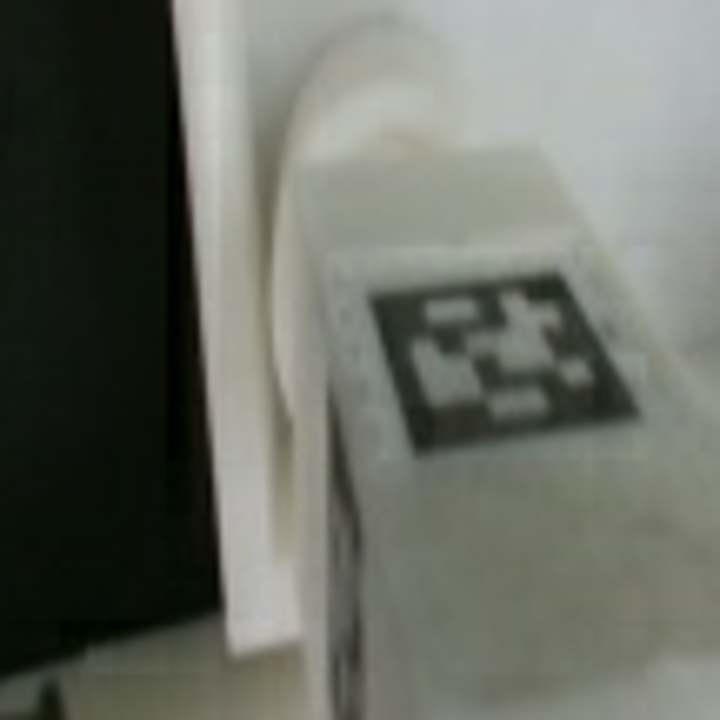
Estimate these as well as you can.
1. hey which is further back, the point at column 630, row 56 or the point at column 370, row 303
The point at column 630, row 56.
2. hey which is further back, the point at column 56, row 36 or the point at column 436, row 430
The point at column 56, row 36.
3. hey which is further back, the point at column 396, row 283 or the point at column 196, row 10
The point at column 196, row 10.
4. What's the z-distance of the point at column 523, row 190 from the camera (millimetres)?
About 118 mm.
5. What is the direct line distance between the point at column 436, row 430 and the point at column 523, row 190 (millimetres)?
About 35 mm.
